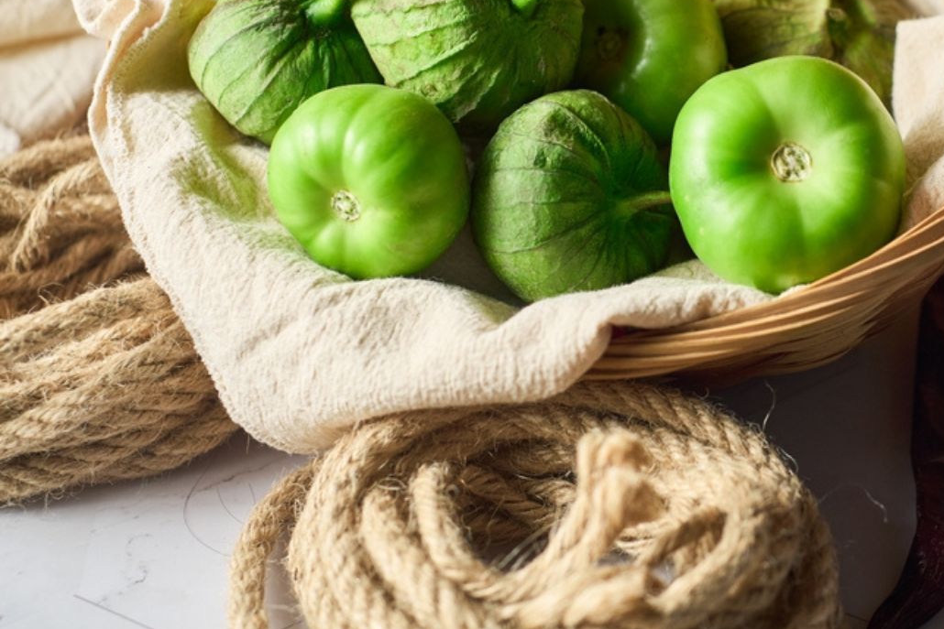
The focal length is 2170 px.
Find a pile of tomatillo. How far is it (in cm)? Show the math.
Position in the image: (564, 96)
Edges: (188, 60), (898, 137)
Apparent size = sqrt((898 - 188)^2 + (137 - 60)^2) = 714 px
Actual size: about 18.9 cm
Depth = focal length * actual size / apparent size = 2170 * 18.9 / 714 = 57.4 cm
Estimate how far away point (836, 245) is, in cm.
54.9
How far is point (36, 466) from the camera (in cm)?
57.7
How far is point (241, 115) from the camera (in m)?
0.590
